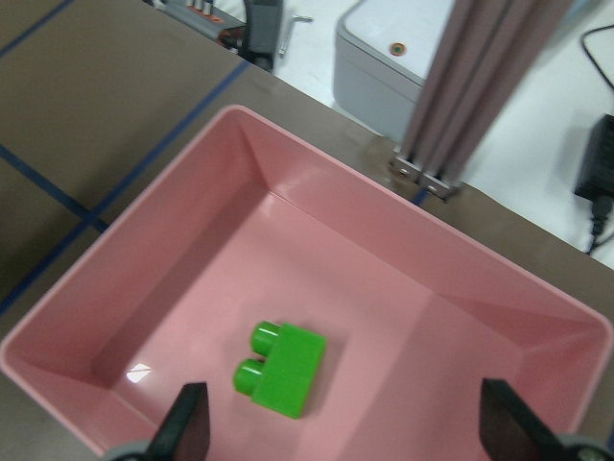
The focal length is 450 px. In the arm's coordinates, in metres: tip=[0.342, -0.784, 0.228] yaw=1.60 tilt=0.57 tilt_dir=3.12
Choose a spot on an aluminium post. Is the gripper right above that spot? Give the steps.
Aluminium post: at (480, 86)
Spot straight below the gripper: (318, 425)
Error right in the picture ≈ 0.108 m
Error up in the picture ≈ 0.199 m
Picture right, in the arm's axes = (cos(yaw), sin(yaw)) = (cos(1.60), sin(1.60)) = (-0.029, 1.000)
Picture up, in the arm's axes = (-sin(yaw), cos(yaw)) = (-1.000, -0.029)
Move = error right * picture right + error up * picture up = 0.108 * (-0.029, 1.000) + 0.199 * (-1.000, -0.029) = (-0.202, 0.102) m
New position = tip + move = (0.342, -0.784) + (-0.202, 0.102) = (0.140, -0.682) m
Distance to move = sqrt((-0.202)^2 + 0.102^2) = 0.226 m
Lined up (within 0.02 m)? 0.226 >= 0.02, so no
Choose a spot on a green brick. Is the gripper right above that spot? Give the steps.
Green brick: at (280, 368)
Spot straight below the gripper: (318, 425)
Error right in the picture ≈ -0.030 m
Error up in the picture ≈ 0.039 m
Picture right, in the arm's axes = (cos(yaw), sin(yaw)) = (cos(1.60), sin(1.60)) = (-0.029, 1.000)
Picture up, in the arm's axes = (-sin(yaw), cos(yaw)) = (-1.000, -0.029)
Move = error right * picture right + error up * picture up = -0.030 * (-0.029, 1.000) + 0.039 * (-1.000, -0.029) = (-0.038, -0.031) m
New position = tip + move = (0.342, -0.784) + (-0.038, -0.031) = (0.304, -0.815) m
Distance to move = sqrt((-0.038)^2 + (-0.031)^2) = 0.049 m
Lined up (within 0.02 m)? 0.049 >= 0.02, so no
